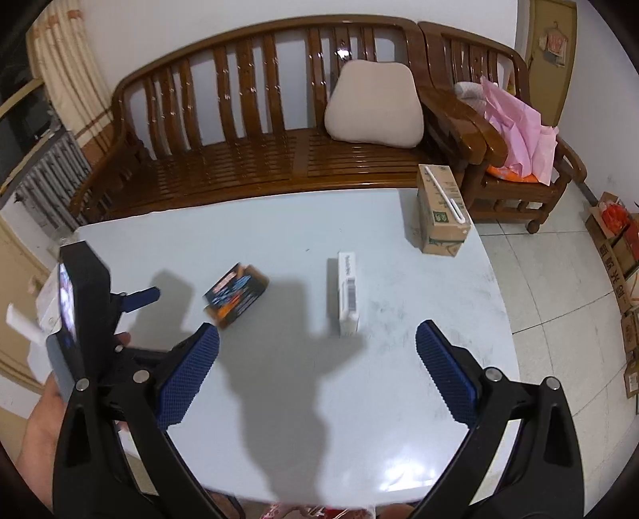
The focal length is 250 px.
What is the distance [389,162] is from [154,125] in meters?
1.247

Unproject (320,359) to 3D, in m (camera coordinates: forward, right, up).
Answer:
(0.272, 0.001, -0.121)

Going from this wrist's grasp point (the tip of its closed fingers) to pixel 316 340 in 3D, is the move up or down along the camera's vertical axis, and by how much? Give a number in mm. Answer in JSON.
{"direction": "down", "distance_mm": 66}

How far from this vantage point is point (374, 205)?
0.410m

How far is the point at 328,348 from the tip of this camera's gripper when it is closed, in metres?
0.167

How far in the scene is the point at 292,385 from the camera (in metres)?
0.256

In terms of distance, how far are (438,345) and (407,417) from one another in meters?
0.203

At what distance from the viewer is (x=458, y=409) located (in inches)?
2.52

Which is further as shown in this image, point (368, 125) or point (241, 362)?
point (368, 125)

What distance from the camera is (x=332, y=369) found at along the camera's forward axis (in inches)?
10.40

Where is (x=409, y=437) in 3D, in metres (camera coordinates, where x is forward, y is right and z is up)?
(0.205, 0.099, -0.201)

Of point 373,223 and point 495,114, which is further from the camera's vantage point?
point 495,114

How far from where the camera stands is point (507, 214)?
87.6cm

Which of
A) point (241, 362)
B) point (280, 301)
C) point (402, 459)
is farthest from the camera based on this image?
point (280, 301)

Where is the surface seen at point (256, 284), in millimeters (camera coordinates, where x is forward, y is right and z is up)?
(316, -83, -37)

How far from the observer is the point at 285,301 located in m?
0.321

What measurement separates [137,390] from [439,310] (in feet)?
1.051

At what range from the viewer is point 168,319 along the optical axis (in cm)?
31.5

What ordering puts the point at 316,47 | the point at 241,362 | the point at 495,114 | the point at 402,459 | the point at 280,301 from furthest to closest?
the point at 316,47, the point at 495,114, the point at 280,301, the point at 241,362, the point at 402,459

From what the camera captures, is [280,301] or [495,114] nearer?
[280,301]

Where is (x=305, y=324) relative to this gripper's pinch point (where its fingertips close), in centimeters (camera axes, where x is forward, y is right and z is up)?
(17.1, -1.9, -4.8)

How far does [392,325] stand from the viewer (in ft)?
0.942

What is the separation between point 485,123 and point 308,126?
844mm

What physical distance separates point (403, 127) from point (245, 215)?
29.80 inches

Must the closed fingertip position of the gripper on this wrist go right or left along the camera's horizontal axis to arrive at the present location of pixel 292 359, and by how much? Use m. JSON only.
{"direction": "left", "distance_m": 0.034}

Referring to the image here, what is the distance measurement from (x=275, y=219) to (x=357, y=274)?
0.171 m

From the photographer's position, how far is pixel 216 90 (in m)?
0.972
